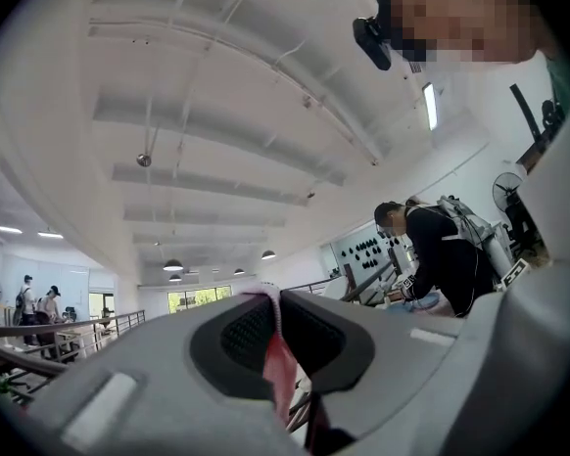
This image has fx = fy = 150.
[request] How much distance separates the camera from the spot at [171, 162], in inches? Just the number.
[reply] 92.8
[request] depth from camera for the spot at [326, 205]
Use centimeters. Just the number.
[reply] 500.3
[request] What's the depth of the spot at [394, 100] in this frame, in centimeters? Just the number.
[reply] 192.2
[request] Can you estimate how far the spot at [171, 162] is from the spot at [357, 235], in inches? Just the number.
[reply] 259.7
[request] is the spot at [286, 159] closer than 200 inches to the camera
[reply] yes
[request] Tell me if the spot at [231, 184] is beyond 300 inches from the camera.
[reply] no
